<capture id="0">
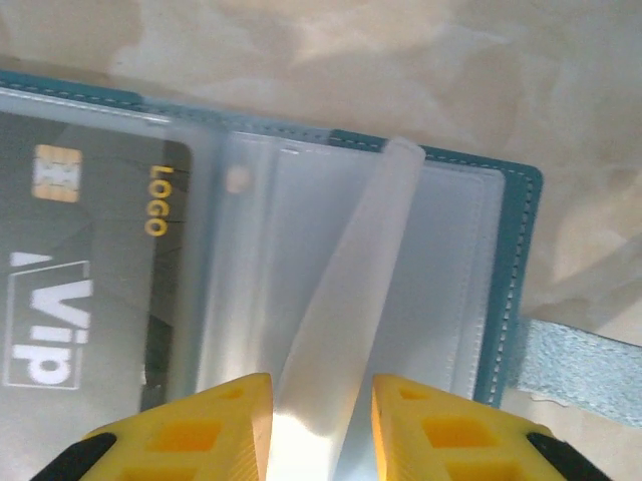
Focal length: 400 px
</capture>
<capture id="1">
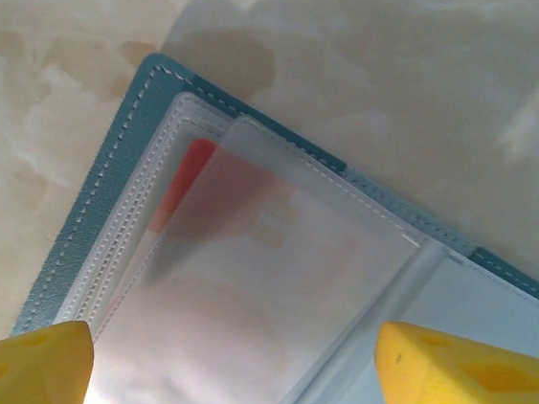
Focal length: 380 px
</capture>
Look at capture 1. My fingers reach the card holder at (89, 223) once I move 4.0 cm to the left, 2.1 cm up and 2.2 cm forward.
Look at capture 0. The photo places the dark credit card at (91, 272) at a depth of 8.4 cm.
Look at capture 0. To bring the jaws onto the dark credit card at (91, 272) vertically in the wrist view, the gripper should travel 3.1 cm up.
